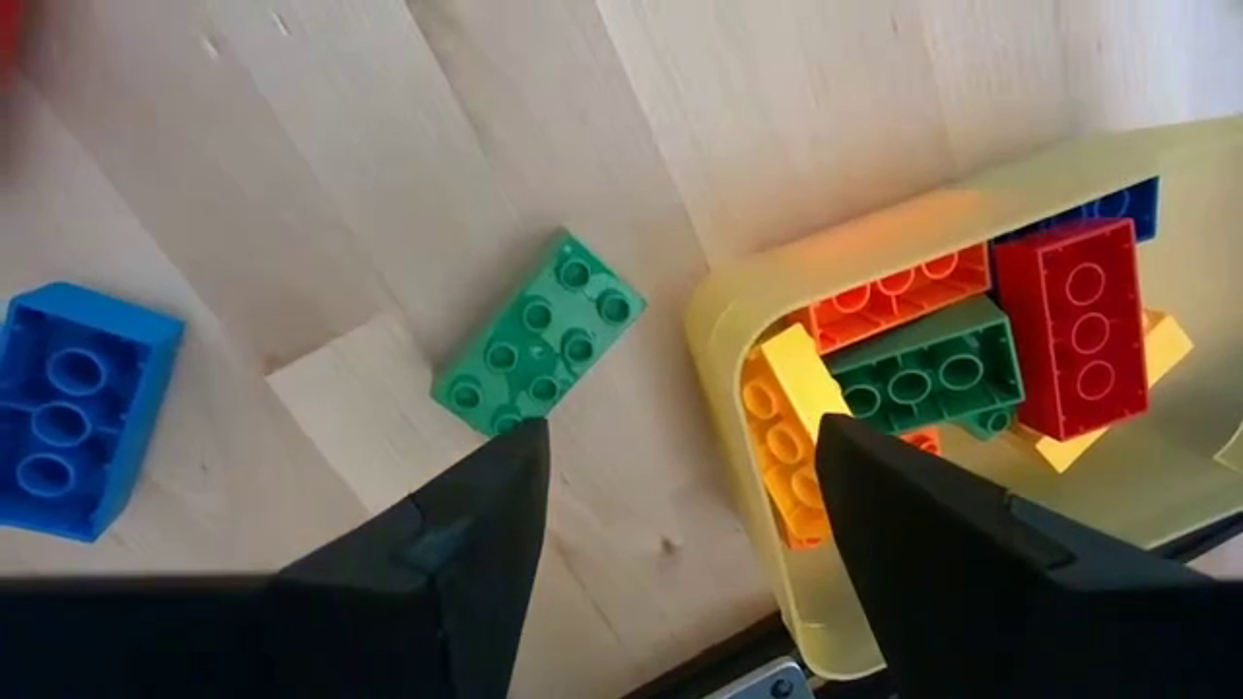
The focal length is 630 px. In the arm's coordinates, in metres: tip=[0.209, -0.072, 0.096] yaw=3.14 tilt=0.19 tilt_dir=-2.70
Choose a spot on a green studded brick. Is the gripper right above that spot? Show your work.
Green studded brick: at (540, 332)
Where the gripper would land: (605, 333)
Offset right in the image ≈ -0.020 m
Offset up in the image ≈ 0.001 m
Image right, in the arm's axes = (cos(yaw), sin(yaw)) = (cos(3.14), sin(3.14)) = (-1.000, 0.002)
Image up, in the arm's axes = (-sin(yaw), cos(yaw)) = (-0.002, -1.000)
Move = offset right × image right + offset up × image up = -0.020 × (-1.000, 0.002) + 0.001 × (-0.002, -1.000) = (0.020, -0.001) m
Target = tip + move = (0.209, -0.072) + (0.020, -0.001) = (0.229, -0.073) m
Length of the move = √(0.020² + (-0.001)²) = 0.02002 m
Lined up (within 0.02 m)? 0.02002 ≥ 0.02, so no
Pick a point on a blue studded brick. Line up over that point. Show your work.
Blue studded brick: at (72, 404)
Where the gripper would land: (605, 333)
Offset right in the image ≈ -0.143 m
Offset up in the image ≈ -0.011 m
Image right, in the arm's axes = (cos(yaw), sin(yaw)) = (cos(3.14), sin(3.14)) = (-1.000, 0.002)
Image up, in the arm's axes = (-sin(yaw), cos(yaw)) = (-0.002, -1.000)
Move = offset right × image right + offset up × image up = -0.143 × (-1.000, 0.002) + (-0.011) × (-0.002, -1.000) = (0.143, 0.011) m
Target = tip + move = (0.209, -0.072) + (0.143, 0.011) = (0.352, -0.061) m
Length of the move = √(0.143² + 0.011²) = 0.143 m
Already lined up (within 0.02 m)? 0.143 ≥ 0.02, so no
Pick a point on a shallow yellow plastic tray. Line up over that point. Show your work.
Shallow yellow plastic tray: at (913, 292)
Where the gripper would land: (605, 333)
Offset right in the image ≈ 0.106 m
Offset up in the image ≈ 0.008 m
Image right, in the arm's axes = (cos(yaw), sin(yaw)) = (cos(3.14), sin(3.14)) = (-1.000, 0.002)
Image up, in the arm's axes = (-sin(yaw), cos(yaw)) = (-0.002, -1.000)
Move = offset right × image right + offset up × image up = 0.106 × (-1.000, 0.002) + 0.008 × (-0.002, -1.000) = (-0.106, -0.008) m
Target = tip + move = (0.209, -0.072) + (-0.106, -0.008) = (0.103, -0.080) m
Length of the move = √((-0.106)² + (-0.008)²) = 0.106 m
Already lined up (within 0.02 m)? 0.106 ≥ 0.02, so no
